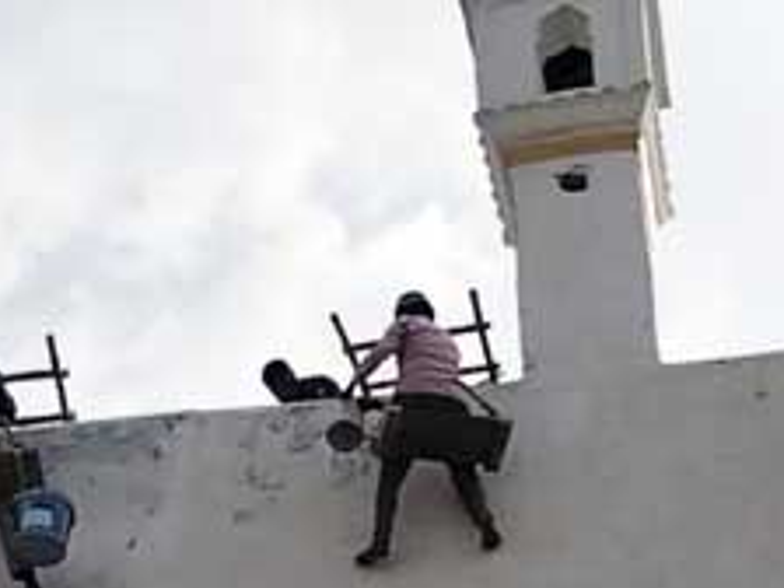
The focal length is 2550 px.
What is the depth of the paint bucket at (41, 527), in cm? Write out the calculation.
Opposite edges: (46, 486), (45, 568)
Actual size ≈ 35.0 cm
Size in the image = √((46 − 45)² + (568 − 486)²) = 82 px
Depth = focal length × actual size / size in the image = 2550 × 35.0 / 82 = 1088.4 cm
